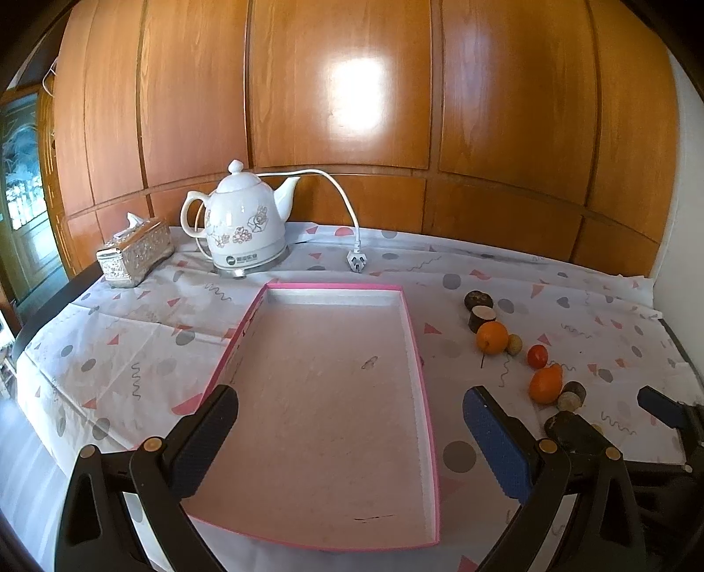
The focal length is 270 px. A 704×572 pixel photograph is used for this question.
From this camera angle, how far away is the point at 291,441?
8.02 inches

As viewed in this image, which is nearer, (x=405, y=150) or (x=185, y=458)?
(x=185, y=458)

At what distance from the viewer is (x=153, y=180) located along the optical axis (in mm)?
553

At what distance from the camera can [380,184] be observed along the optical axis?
0.50 meters

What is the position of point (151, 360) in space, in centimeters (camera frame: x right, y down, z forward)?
(-25.4, 6.9, 27.5)

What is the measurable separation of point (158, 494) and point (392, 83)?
1.929 feet

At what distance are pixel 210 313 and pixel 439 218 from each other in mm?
466

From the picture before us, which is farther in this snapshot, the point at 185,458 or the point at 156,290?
the point at 156,290

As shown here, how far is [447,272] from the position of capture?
0.45 meters

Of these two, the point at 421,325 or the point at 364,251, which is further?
the point at 364,251

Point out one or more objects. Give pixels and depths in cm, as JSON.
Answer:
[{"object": "white floral electric kettle", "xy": [244, 227], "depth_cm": 40.6}, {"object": "shallow pink-rimmed tray", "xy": [416, 379], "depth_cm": 23.6}, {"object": "silver tissue box", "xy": [134, 253], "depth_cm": 42.6}]

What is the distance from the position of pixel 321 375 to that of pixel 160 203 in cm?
71.4

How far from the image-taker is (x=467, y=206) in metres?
0.49

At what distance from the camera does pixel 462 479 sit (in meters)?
0.17

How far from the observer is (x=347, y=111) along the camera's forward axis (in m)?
0.42

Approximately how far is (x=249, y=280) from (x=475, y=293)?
14.23 inches

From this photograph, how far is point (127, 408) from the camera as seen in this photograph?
20.9 cm

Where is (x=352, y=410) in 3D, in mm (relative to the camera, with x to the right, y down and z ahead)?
(3, 94, 231)
